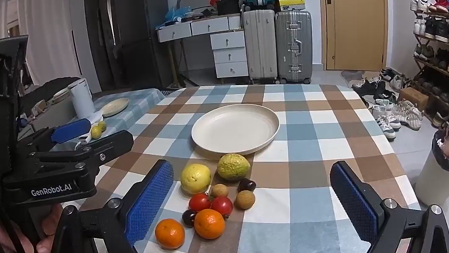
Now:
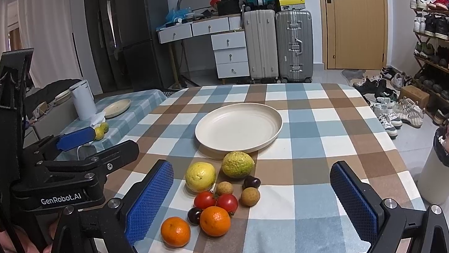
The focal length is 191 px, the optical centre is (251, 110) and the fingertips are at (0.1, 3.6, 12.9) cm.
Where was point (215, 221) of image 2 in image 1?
[209, 223]
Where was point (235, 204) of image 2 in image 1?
[230, 207]
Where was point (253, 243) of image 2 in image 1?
[247, 246]
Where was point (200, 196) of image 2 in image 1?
[195, 197]
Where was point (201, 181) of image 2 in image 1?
[196, 182]
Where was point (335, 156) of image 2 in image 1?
[332, 160]
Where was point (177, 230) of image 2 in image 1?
[171, 232]
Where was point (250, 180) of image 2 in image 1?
[245, 182]
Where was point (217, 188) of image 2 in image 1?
[212, 190]
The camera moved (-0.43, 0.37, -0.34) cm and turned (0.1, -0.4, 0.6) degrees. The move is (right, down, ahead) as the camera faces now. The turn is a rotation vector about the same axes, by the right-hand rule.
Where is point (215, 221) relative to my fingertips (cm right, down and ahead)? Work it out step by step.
In image 1: (209, 223)
Lens distortion: too large to triangulate
Depth ≈ 20.2 cm
Right of the camera ≈ -4.4 cm
Down from the camera ≈ 13.6 cm
Offset = (right, down, depth) − fingertips = (-4.4, 13.6, 20.2) − (0.1, 3.6, 12.9) = (-4.5, 10.0, 7.3) cm
Between the fingers? no
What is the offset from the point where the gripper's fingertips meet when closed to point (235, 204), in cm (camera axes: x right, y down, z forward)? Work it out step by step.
In image 1: (230, 207)
Lens distortion: too large to triangulate
Depth ≈ 24.3 cm
Right of the camera ≈ -2.2 cm
Down from the camera ≈ 13.2 cm
Offset = (right, down, depth) − fingertips = (-2.2, 13.2, 24.3) − (0.1, 3.6, 12.9) = (-2.3, 9.6, 11.4) cm
Between the fingers? no
